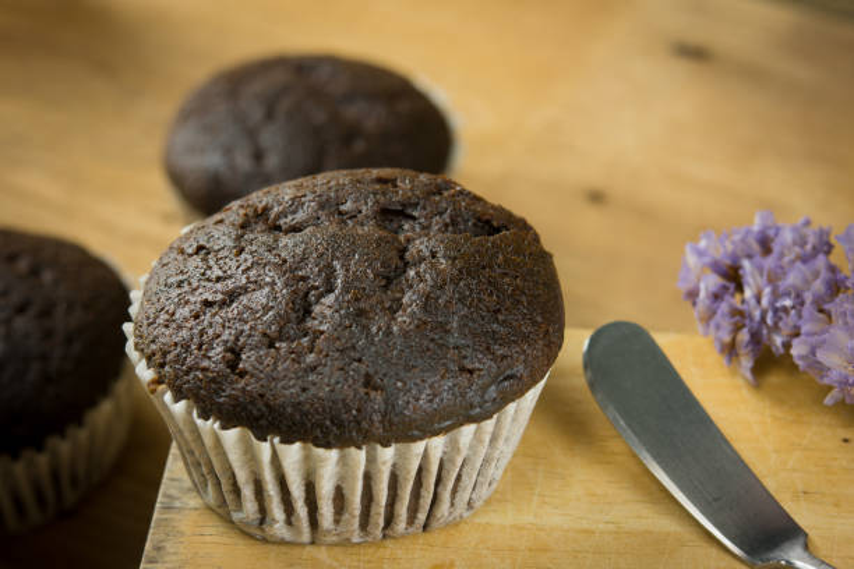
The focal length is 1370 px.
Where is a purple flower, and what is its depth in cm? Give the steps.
Pixel: (761, 285)
Edge pixels: (697, 318), (853, 236)
Size in the image = √((853 − 697)² + (318 − 236)²) = 176 px
Physical size ≈ 3.3 cm
Depth = focal length × physical size / size in the image = 1370 × 3.3 / 176 = 25.7 cm
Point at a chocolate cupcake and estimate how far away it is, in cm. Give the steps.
Pixel: (348, 353)
Edge pixels: (151, 391), (561, 307)
Size in the image = √((561 − 151)² + (391 − 307)²) = 419 px
Physical size ≈ 6.7 cm
Depth = focal length × physical size / size in the image = 1370 × 6.7 / 419 = 21.9 cm
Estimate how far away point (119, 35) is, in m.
0.473
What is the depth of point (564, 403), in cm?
25.6
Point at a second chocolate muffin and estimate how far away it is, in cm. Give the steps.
Pixel: (297, 126)
Edge pixels: (169, 142), (437, 109)
Size in the image = √((437 − 169)² + (142 − 109)²) = 270 px
Physical size ≈ 7.2 cm
Depth = focal length × physical size / size in the image = 1370 × 7.2 / 270 = 36.5 cm
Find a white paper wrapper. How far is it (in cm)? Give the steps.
Pixel: (338, 474)
Edge pixels: (183, 458), (497, 483)
Size in the image = √((497 − 183)² + (483 − 458)²) = 315 px
Physical size ≈ 5.1 cm
Depth = focal length × physical size / size in the image = 1370 × 5.1 / 315 = 22.2 cm
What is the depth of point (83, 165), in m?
0.418
